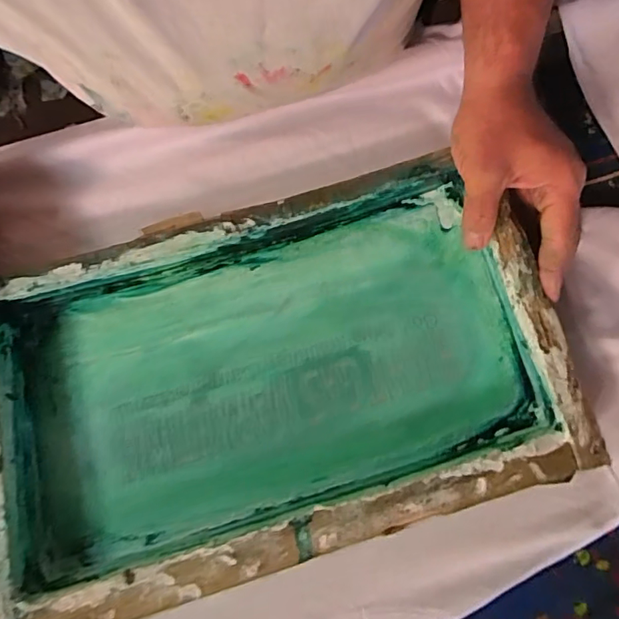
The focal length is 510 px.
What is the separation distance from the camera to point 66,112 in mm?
1486

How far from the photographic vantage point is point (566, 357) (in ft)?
1.151

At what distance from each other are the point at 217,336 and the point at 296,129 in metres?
0.182

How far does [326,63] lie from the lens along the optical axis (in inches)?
13.21

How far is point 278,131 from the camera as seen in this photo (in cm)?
42.7

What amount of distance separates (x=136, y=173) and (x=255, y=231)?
131mm

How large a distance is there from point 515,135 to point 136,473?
0.363m

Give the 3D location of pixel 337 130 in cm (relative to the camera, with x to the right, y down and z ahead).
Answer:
(2.6, -15.8, 42.0)

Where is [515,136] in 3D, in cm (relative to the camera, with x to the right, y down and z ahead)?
(14.2, -12.1, 32.2)

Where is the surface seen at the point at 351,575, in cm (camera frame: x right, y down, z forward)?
(3.3, 17.2, 39.9)

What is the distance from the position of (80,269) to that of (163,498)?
0.574 feet

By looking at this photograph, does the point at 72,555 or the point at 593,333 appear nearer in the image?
the point at 593,333

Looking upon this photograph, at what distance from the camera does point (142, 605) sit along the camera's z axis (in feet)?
1.239

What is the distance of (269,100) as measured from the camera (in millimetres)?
369

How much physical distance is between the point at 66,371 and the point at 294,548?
216 millimetres

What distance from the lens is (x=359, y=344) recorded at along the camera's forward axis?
1.341ft

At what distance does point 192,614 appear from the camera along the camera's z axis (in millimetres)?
407

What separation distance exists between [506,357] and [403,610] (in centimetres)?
18.4

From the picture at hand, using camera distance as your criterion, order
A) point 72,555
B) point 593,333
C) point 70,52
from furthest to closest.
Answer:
point 72,555, point 593,333, point 70,52

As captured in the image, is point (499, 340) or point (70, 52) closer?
point (70, 52)

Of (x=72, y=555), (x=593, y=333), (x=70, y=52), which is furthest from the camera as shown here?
(x=72, y=555)

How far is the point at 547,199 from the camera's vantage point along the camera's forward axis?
333 millimetres

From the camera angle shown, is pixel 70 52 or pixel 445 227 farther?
pixel 445 227
